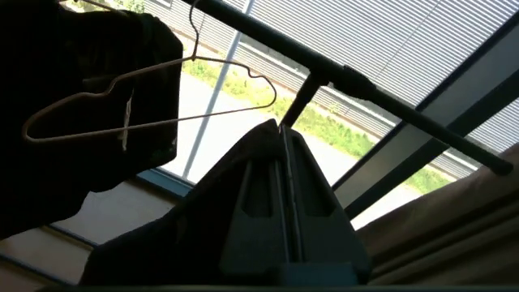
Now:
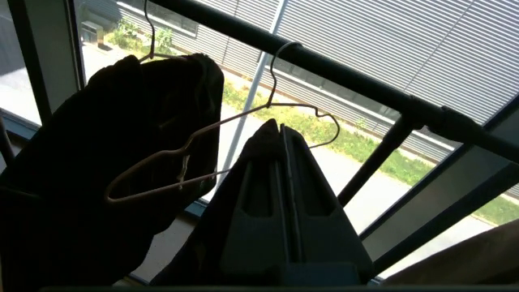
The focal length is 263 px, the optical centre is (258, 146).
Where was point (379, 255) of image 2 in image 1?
hidden
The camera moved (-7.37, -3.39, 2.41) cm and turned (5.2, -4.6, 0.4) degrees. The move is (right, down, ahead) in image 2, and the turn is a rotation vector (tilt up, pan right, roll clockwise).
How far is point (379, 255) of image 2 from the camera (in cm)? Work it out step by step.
Match in image 1: hidden, so can't triangulate
Depth ~ 108.8 cm
